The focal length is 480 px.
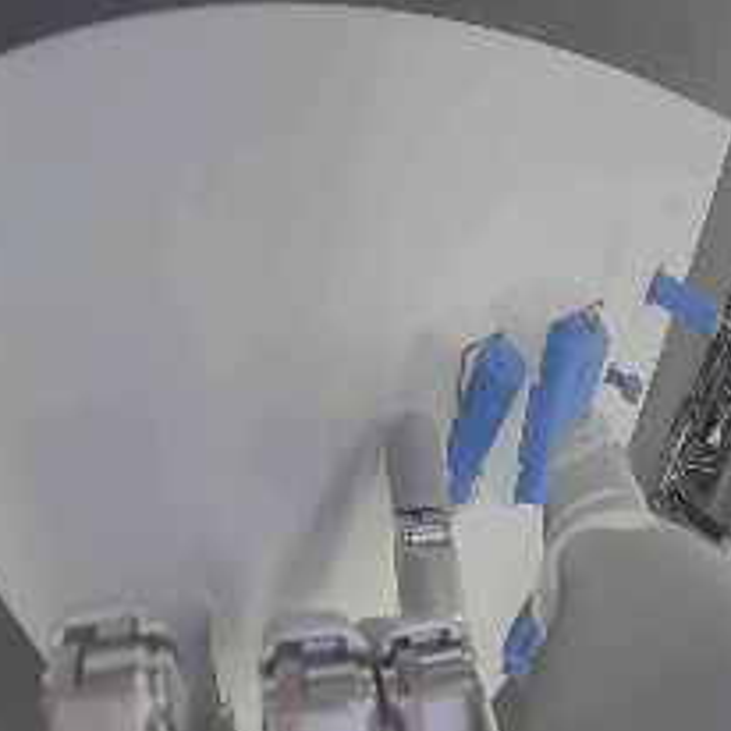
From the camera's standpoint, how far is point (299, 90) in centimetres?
9.2

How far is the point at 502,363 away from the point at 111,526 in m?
0.100

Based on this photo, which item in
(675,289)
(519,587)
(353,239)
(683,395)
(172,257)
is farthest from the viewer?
(683,395)

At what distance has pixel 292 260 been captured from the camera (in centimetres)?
10.4

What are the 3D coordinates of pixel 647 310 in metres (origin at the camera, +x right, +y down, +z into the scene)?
(0.167, -0.036, 0.262)

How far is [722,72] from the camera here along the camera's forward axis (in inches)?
8.85

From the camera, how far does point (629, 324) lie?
0.247m

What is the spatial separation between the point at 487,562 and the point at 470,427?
0.412 feet

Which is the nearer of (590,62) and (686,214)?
(590,62)

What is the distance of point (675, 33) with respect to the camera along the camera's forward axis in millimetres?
175

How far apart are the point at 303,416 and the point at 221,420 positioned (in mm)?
22

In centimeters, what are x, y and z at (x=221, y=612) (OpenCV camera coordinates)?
(-4.0, 4.8, 11.8)

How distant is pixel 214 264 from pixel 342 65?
0.039 meters

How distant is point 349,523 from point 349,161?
8.3 cm

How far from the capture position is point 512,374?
0.132 meters

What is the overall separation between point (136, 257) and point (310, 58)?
1.62 inches

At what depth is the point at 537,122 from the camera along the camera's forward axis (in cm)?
13.8

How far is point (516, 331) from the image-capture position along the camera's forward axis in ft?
0.553

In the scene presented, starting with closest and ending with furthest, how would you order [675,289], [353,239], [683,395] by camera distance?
[353,239] < [675,289] < [683,395]

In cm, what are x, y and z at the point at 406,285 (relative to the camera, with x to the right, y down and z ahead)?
(1.0, -1.7, 12.7)

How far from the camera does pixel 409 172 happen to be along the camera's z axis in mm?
116

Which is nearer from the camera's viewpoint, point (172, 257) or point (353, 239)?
point (172, 257)

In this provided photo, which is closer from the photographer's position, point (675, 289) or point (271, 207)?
point (271, 207)
